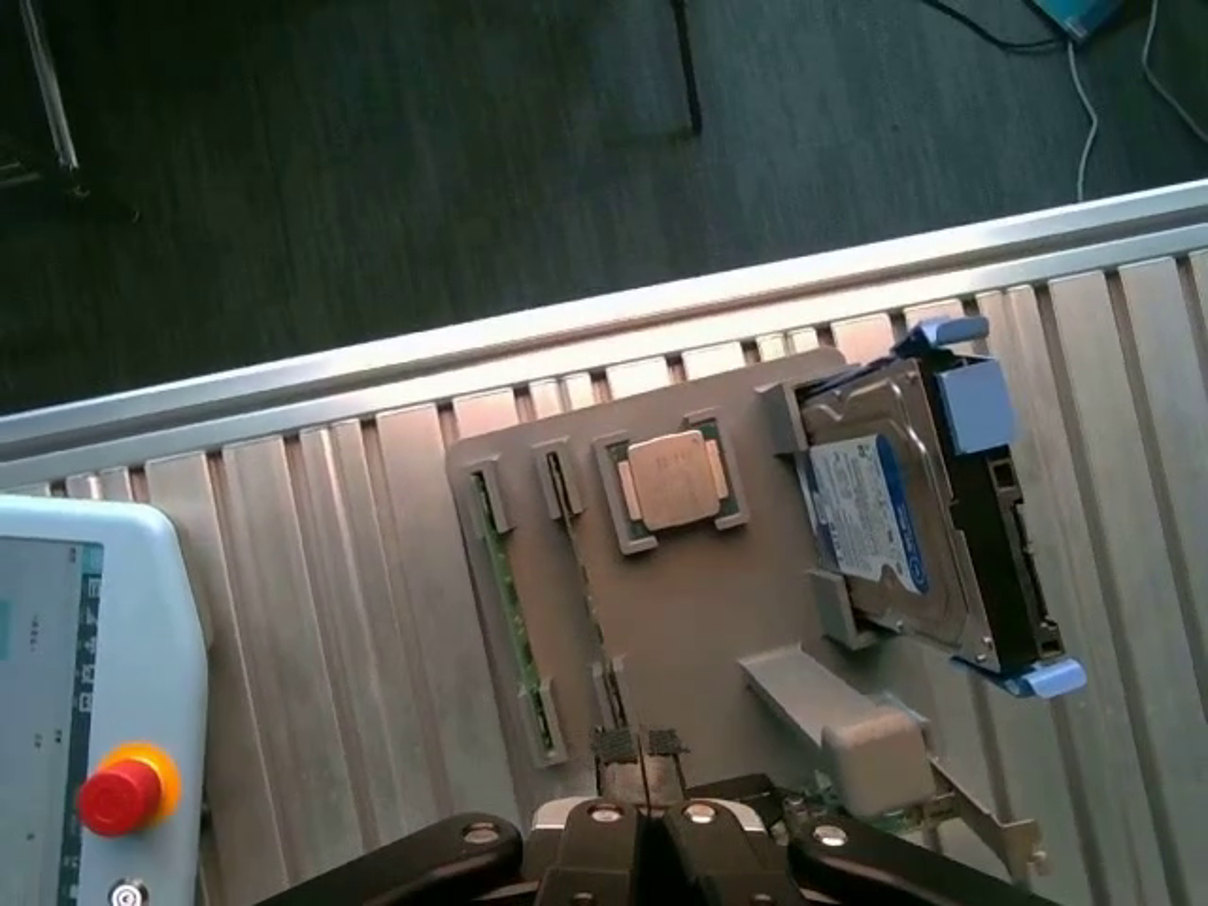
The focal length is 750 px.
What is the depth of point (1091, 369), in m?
0.392
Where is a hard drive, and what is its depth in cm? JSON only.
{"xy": [903, 470], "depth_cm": 25.5}
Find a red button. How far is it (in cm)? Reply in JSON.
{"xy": [119, 797], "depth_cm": 31.0}
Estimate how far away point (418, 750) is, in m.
0.373
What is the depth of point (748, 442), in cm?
37.6
